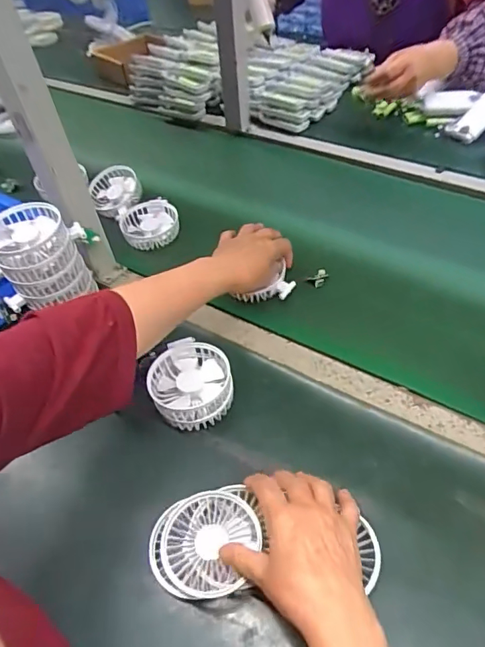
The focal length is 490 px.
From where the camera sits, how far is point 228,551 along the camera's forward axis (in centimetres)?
41.8

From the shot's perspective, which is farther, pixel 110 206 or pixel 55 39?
pixel 55 39

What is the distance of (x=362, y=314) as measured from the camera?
638mm

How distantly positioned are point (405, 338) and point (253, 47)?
2.508 ft

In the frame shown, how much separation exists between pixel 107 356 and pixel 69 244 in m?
0.22

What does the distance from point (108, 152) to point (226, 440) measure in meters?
0.80

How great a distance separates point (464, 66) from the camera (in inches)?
33.57

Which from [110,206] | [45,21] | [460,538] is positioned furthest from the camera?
[45,21]

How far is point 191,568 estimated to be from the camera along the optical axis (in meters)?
0.43

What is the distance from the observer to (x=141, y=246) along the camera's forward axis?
73.8 cm

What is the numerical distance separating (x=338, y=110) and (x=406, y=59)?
173 millimetres

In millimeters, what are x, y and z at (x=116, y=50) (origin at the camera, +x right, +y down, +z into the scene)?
(-268, -583, 1035)

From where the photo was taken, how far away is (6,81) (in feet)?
1.66

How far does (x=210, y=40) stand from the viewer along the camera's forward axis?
3.418ft

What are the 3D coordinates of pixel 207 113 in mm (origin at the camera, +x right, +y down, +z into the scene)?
(-71, -422, 974)

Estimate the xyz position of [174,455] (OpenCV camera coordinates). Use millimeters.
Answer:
(-74, 145, 532)

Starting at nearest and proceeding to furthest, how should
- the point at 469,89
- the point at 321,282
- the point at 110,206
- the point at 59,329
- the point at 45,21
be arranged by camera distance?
the point at 59,329
the point at 321,282
the point at 110,206
the point at 469,89
the point at 45,21

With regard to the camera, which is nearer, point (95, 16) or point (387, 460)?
point (387, 460)

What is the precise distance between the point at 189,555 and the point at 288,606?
0.12 meters

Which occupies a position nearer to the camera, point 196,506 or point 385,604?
point 385,604

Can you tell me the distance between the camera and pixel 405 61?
2.610 ft

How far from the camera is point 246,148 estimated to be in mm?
906

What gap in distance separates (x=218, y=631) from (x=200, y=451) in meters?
0.17
